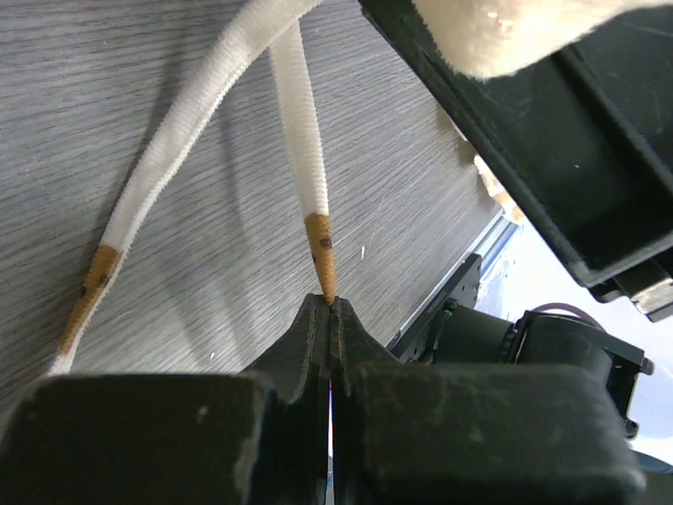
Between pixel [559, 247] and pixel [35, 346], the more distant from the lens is pixel [35, 346].
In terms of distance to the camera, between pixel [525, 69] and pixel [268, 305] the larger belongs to pixel [268, 305].
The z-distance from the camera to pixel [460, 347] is 13.6 inches.
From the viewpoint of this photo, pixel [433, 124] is 11.1 inches away.
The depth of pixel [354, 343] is 3.8 inches.
